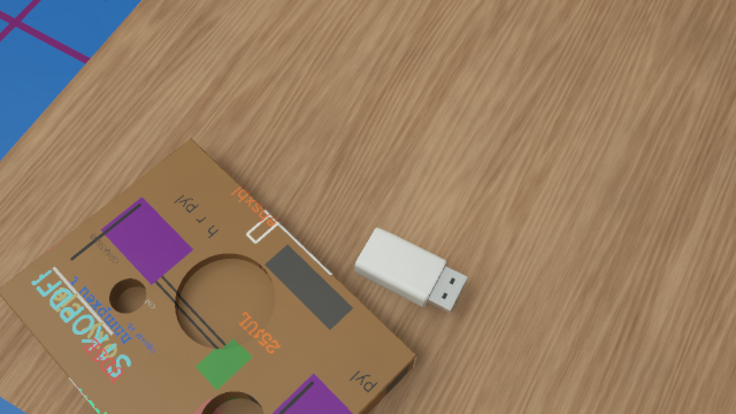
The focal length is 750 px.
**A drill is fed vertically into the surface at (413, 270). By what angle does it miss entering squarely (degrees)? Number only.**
0

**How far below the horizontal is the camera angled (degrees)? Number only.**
65

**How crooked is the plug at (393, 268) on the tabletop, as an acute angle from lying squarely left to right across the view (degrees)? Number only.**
28

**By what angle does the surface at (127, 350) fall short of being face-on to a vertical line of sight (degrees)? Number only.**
0

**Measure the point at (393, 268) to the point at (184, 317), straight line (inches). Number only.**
3

